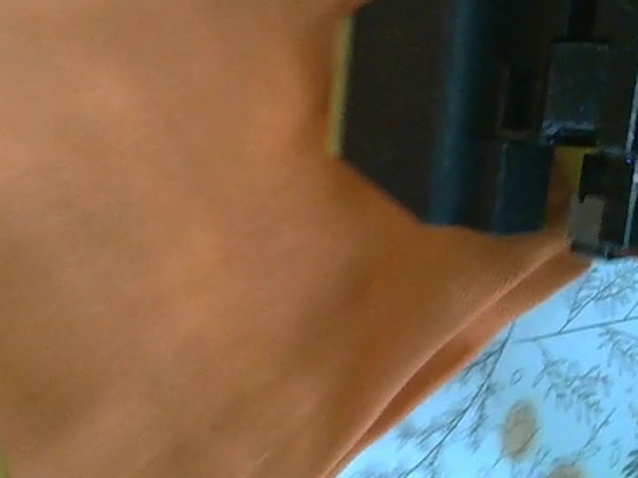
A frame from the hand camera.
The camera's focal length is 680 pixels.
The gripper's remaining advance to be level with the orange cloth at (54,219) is 7.8cm.
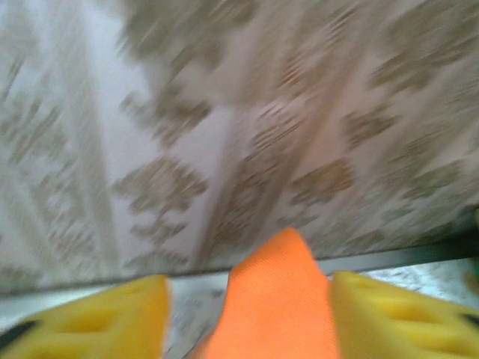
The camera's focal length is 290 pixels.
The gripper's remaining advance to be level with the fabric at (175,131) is 10.0cm.
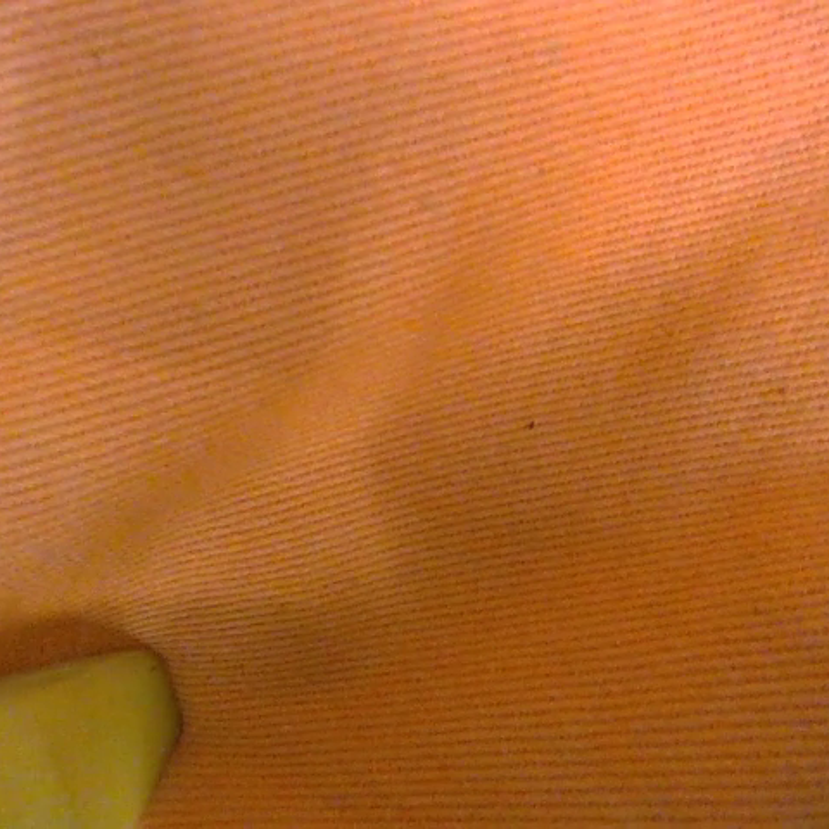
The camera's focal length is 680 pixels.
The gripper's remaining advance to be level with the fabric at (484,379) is 0.5cm.
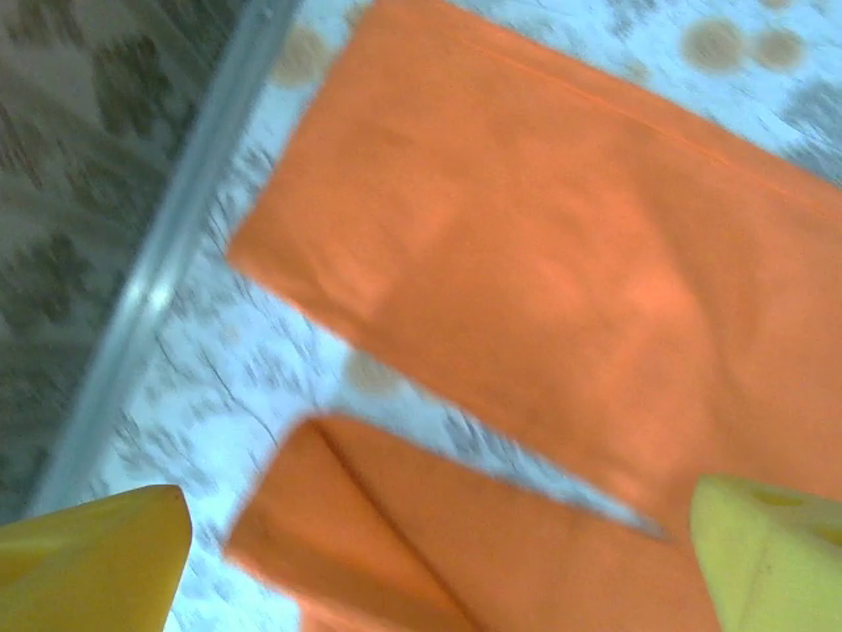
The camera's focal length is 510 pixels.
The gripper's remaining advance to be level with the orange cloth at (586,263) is 23.4cm.
